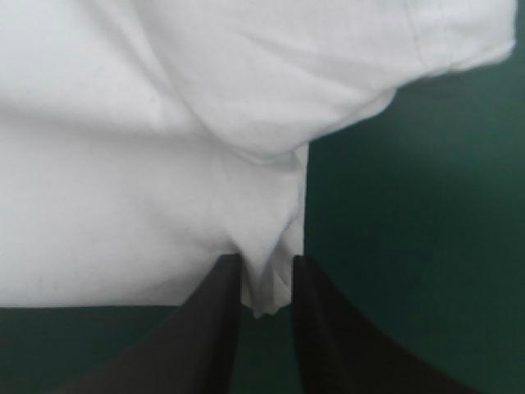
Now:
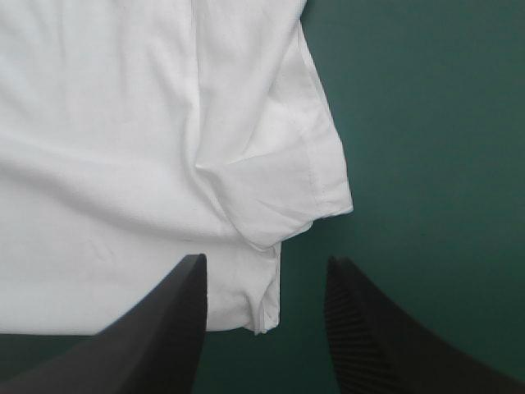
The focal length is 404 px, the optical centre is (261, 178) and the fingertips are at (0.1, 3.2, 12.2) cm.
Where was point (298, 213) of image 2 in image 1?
[358, 68]
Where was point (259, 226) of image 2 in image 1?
[251, 108]
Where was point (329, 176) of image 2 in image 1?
out of view
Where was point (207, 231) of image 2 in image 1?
[129, 118]
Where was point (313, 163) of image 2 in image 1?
out of view
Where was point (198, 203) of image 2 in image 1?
[107, 54]
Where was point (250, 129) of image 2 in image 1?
out of view
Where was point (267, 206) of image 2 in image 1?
[273, 50]
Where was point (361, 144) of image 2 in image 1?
out of view
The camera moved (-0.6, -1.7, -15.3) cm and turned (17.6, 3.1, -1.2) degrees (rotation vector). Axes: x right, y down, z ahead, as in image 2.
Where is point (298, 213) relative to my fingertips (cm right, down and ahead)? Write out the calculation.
Match in image 1: (358, 68)
Lens distortion: small
With the camera's turn undone = (358, 68) rotated by (-17.6, -3.1, 1.2) degrees = (333, 197)
Disparity in x = 333 - 298 = 35 px
Pixels from centre = 333 - 261 = 72 px
Depth = (focal length · move right - pixels from centre · move ahead) / disparity = (404 · (-0.6) - 72 · (-15.3)) / 35 = (-242.4 - (-1101.6)) / 35 = 859.2 / 35 = 24.5 cm
Right of the camera = (x - centre x) · depth / focal length = (298 - 261) · 24.5 / 404 = 2.2 cm
Down from the camera = (y - centre y) · depth / focal length = (213 - 178) · 24.5 / 404 = 2.1 cm
Offset = (right, down, depth) - fingertips = (2.2, 2.1, 24.5) - (0.1, 3.2, 12.2) = (2.1, -1.1, 12.3) cm
Between the fingers? no
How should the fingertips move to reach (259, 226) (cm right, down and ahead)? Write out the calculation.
Match in image 1: (251, 108)
Lens distortion: small
With the camera's turn undone = (251, 108) rotated by (-17.6, -3.1, 1.2) degrees = (229, 233)
Disparity in x = 229 - 259 = -30 px
Pixels from centre = 229 - 261 = -32 px
Depth = (focal length · move right - pixels from centre · move ahead) / disparity = (404 · (-0.6) - (-32) · (-15.3)) / (-30) = (-242.4 - 489.6) / (-30) = -732 / (-30) = 24.4 cm
Right of the camera = (x - centre x) · depth / focal length = (259 - 261) · 24.4 / 404 = -0.1 cm
Down from the camera = (y - centre y) · depth / focal length = (226 - 178) · 24.4 / 404 = 2.9 cm
Offset = (right, down, depth) - fingertips = (-0.1, 2.9, 24.4) - (0.1, 3.2, 12.2) = (-0.2, -0.3, 12.2) cm
Between the fingers? no
